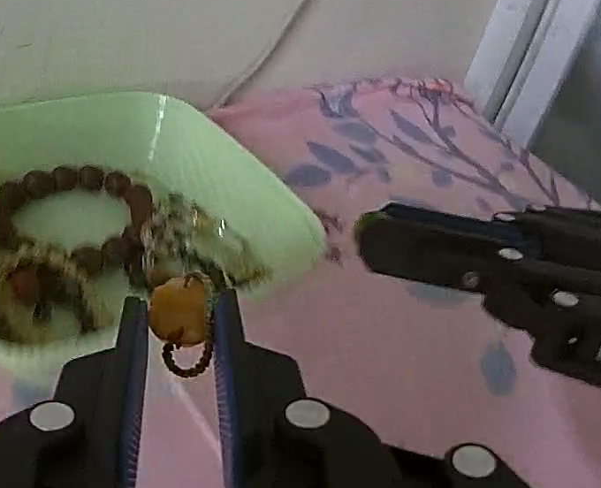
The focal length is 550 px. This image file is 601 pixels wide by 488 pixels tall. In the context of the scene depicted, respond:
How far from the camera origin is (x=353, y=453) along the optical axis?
0.08m

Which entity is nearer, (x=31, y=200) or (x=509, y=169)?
(x=31, y=200)

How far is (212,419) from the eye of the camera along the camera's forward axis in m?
0.23

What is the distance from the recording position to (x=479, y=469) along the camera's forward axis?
72 mm

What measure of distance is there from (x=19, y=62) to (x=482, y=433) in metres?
0.33

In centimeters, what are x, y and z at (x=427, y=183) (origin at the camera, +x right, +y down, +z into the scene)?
(10.6, -4.7, 43.9)

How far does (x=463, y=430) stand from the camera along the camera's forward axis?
26.4cm

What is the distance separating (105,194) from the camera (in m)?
0.30

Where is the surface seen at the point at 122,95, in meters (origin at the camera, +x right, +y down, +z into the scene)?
(-0.108, -0.091, 0.311)

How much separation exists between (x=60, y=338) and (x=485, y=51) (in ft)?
1.97

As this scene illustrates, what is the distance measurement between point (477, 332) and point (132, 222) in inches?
8.50

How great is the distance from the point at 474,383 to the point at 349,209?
14.9 cm

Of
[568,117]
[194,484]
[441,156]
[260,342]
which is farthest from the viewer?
[568,117]

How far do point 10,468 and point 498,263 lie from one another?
0.14 meters

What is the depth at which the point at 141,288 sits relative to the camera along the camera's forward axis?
0.856 ft

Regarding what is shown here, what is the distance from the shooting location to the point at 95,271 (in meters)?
0.25

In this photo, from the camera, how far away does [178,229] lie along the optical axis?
0.948ft

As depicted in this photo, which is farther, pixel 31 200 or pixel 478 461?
pixel 31 200

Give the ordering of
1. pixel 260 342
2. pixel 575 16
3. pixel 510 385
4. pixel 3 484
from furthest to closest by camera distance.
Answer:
pixel 575 16 → pixel 510 385 → pixel 260 342 → pixel 3 484

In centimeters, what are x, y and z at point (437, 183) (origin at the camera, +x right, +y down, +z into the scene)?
(11.5, -4.8, 44.4)

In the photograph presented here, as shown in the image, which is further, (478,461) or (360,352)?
(360,352)

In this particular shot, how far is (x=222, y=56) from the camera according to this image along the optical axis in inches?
14.43

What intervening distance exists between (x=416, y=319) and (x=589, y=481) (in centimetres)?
14.8
